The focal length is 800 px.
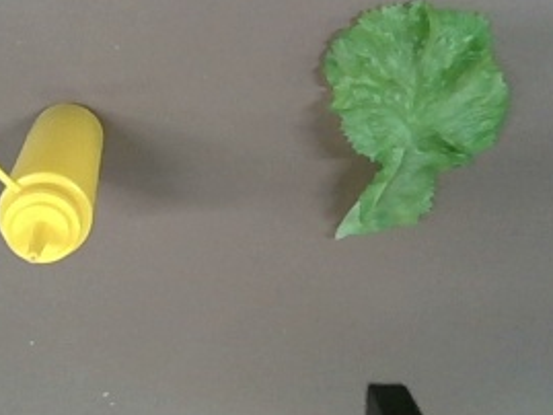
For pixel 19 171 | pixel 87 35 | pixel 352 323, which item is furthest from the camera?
pixel 352 323

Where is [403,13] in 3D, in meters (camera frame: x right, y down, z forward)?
(0.081, -0.124, 0.508)

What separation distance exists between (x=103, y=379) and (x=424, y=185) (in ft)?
0.885

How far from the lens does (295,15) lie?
0.505m

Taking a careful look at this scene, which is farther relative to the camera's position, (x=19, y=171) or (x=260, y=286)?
(x=260, y=286)

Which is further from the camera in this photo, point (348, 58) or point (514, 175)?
point (514, 175)

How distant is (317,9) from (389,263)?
0.620 ft

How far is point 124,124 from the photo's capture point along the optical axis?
0.521 metres

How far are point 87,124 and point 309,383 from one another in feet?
0.853

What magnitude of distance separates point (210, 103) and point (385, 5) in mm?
129

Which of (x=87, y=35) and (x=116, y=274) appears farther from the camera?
(x=116, y=274)

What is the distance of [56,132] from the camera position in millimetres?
451

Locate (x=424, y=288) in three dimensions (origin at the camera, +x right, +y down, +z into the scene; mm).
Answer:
(104, 56, 590)

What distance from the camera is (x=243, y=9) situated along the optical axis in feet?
1.639

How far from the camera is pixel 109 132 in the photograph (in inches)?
20.53

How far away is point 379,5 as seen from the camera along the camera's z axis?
1.669 ft

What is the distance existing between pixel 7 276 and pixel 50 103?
0.131 metres

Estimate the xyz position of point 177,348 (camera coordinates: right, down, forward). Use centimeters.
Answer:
(-7.3, 10.1, 58.9)

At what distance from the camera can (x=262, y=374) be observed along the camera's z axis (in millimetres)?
604

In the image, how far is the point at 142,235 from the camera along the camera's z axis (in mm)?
552

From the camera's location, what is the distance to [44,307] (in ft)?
1.855

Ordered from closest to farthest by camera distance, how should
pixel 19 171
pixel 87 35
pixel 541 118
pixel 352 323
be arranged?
pixel 19 171 < pixel 87 35 < pixel 541 118 < pixel 352 323

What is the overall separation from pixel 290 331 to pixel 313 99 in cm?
17.3
